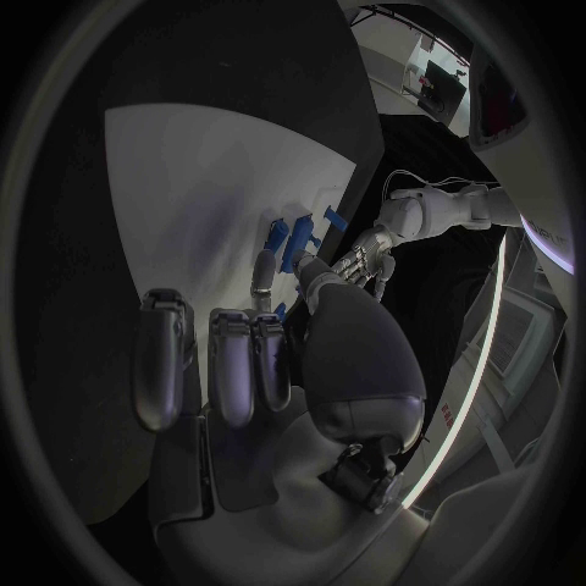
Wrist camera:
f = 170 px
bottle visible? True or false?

False.

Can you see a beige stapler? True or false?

False.

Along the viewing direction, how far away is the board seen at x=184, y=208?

Approximately 3.4 inches.

